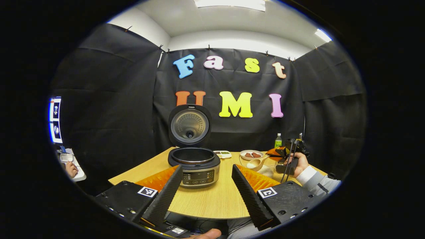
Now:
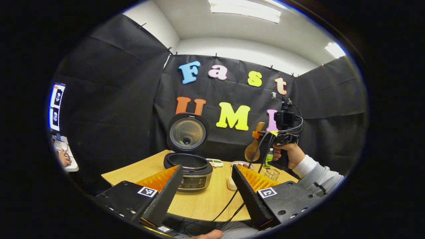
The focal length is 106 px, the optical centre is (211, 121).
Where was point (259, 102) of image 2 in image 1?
[260, 87]
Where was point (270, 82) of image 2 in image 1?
[268, 67]
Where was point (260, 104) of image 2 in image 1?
[261, 89]
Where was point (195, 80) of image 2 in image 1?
[192, 73]
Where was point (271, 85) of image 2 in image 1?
[269, 70]
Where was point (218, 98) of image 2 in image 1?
[217, 88]
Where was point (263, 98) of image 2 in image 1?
[264, 83]
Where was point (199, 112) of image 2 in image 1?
[199, 104]
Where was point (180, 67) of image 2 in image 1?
[174, 62]
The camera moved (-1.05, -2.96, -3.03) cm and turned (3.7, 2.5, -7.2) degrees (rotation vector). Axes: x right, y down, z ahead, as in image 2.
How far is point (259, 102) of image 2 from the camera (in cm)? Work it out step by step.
Same point in image 1: (260, 87)
Lens distortion: too large to triangulate
Depth by eye ≈ 104.6 cm
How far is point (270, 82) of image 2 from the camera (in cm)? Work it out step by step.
Same point in image 1: (268, 67)
Lens distortion: too large to triangulate
Depth by eye ≈ 105.1 cm
